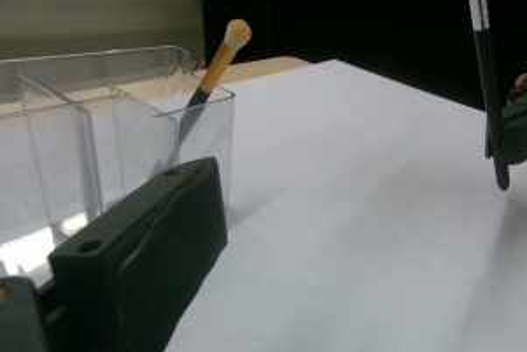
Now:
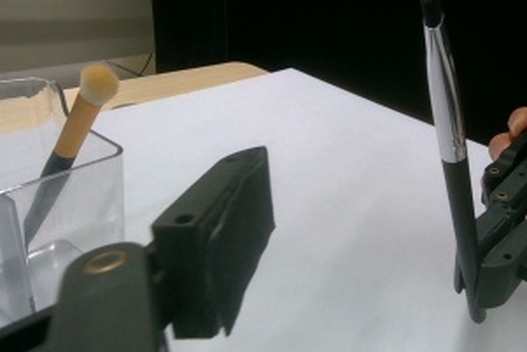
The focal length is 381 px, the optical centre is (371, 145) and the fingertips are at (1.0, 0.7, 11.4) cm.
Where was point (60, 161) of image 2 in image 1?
[201, 96]
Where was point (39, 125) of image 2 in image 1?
[171, 95]
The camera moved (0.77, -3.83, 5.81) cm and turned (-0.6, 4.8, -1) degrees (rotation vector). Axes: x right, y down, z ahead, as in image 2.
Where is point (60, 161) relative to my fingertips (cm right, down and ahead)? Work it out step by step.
Same point in image 1: (201, 96)
Lens distortion: small
Corrected for the turn = (201, 96) rotated by (0.6, -4.8, 1) degrees = (162, 86)
Parallax in x = 162 − 60 = 102 px
Pixels from centre = 162 − 371 = -209 px
Depth = (focal length × move right − pixels from centre × move ahead) ÷ parallax = (381 × 0.77 − (-209) × 5.81) ÷ 102 = (293.37 − (-1214.29)) ÷ 102 = 1507.66 ÷ 102 = 14.8 cm
Right of the camera ≈ -12.3 cm
Down from the camera ≈ 0.6 cm
From the fingertips = (right, down, depth) − fingertips = (-12.3, 0.6, 14.8) − (1.0, 0.7, 11.4) = (-13.3, -0.1, 3.4) cm
Would the fingertips close on that exact spot? no
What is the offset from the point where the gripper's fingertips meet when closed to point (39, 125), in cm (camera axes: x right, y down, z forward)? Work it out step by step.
Same point in image 1: (171, 95)
Lens distortion: small
Corrected for the turn = (171, 95) rotated by (0.6, -4.8, 1) degrees = (129, 84)
Parallax in x = 129 − 39 = 90 px
Pixels from centre = 129 − 371 = -242 px
Depth = (focal length × move right − pixels from centre × move ahead) ÷ parallax = (381 × 0.77 − (-242) × 5.81) ÷ 90 = (293.37 − (-1406.02)) ÷ 90 = 1699.39 ÷ 90 = 18.9 cm
Right of the camera ≈ -16.7 cm
Down from the camera ≈ -1.0 cm
From the fingertips = (right, down, depth) − fingertips = (-16.7, -1.0, 18.9) − (1.0, 0.7, 11.4) = (-17.7, -1.7, 7.5) cm
Would the fingertips close on that exact spot? no
